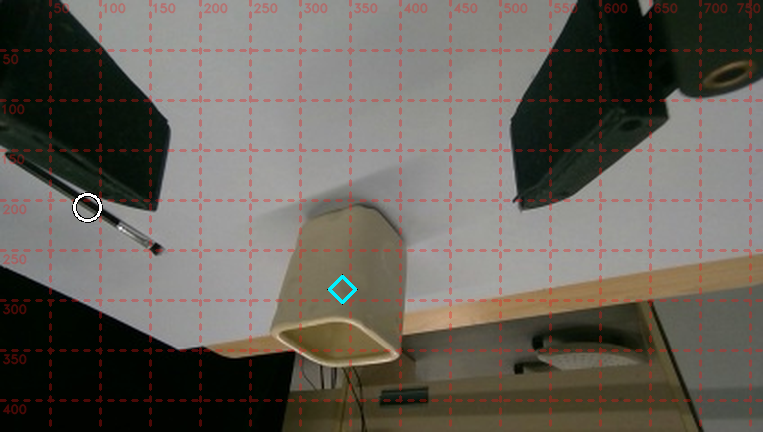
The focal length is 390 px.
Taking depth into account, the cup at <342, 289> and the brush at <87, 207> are twenty-eight centimetres apart.
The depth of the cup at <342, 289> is twenty-seven centimetres.
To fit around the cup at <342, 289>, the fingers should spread ten centimetres.
